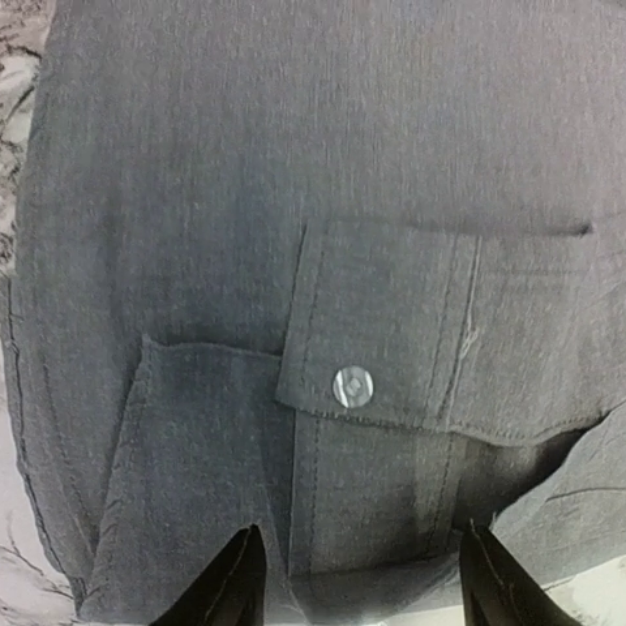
[INFO] the grey cloth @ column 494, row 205 offset from fingertips: 0.045 m to the right; 0.064 m up; 0.082 m forward
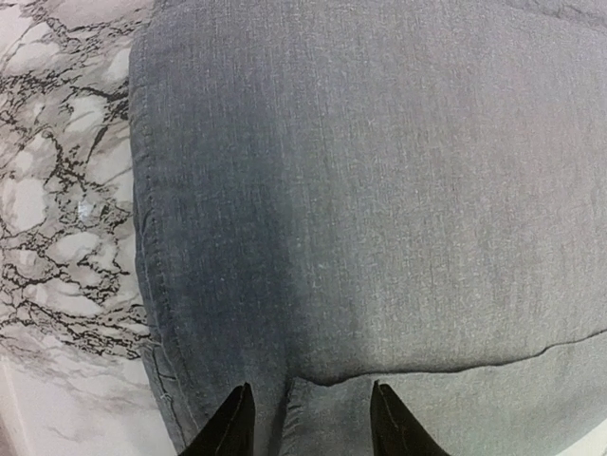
[INFO] the grey cloth @ column 372, row 178 offset from fingertips: 0.021 m to the right; 0.059 m up; 0.045 m forward
